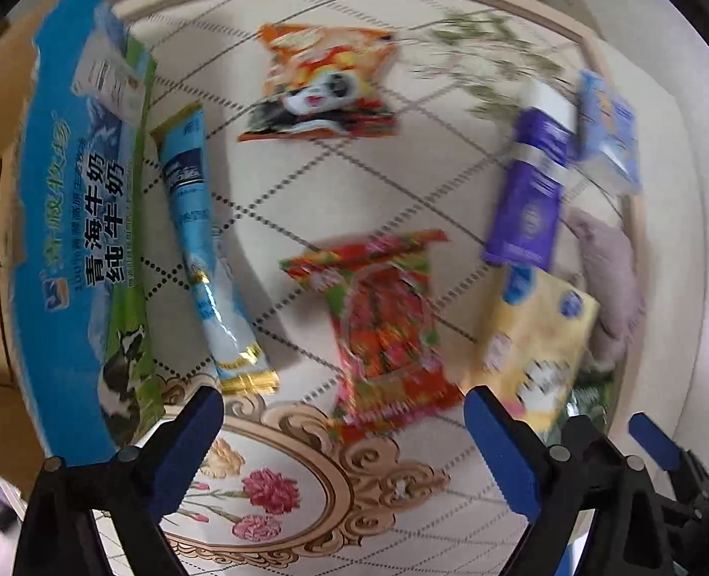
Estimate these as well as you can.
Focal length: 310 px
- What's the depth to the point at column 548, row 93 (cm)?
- 15 centimetres
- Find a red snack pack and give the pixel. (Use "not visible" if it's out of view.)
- column 381, row 330
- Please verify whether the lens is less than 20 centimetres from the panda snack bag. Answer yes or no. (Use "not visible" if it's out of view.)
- yes
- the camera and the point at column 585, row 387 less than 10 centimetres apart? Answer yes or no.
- no
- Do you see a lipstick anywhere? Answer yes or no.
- no
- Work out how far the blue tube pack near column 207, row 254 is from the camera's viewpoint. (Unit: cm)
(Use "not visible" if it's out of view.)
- 15 centimetres
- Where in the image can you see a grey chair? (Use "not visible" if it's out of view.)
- not visible
